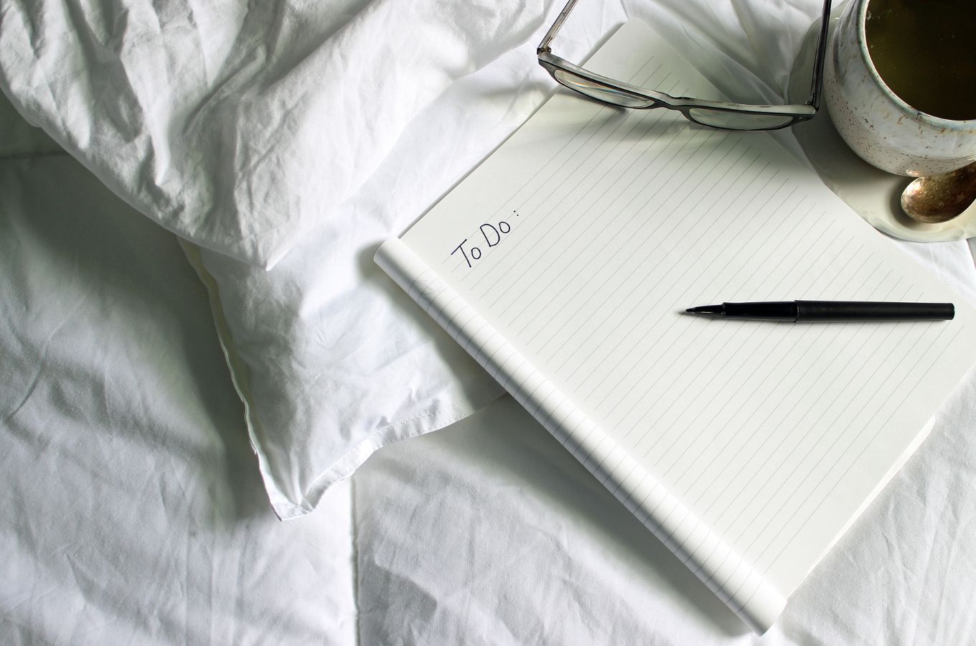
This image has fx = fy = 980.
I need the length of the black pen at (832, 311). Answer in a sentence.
I'd guess 5.3 inches.
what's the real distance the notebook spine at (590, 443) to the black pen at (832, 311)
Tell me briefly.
Somewhere around 5.5 inches.
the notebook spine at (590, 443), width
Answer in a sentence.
It's about 0.7 inches across.
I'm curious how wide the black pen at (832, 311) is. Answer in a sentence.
It's about 0.4 inches across.
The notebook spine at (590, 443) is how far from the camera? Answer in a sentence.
It's 18.4 inches away.
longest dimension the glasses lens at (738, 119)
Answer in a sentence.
I make the glasses lens at (738, 119) about 2.1 inches.
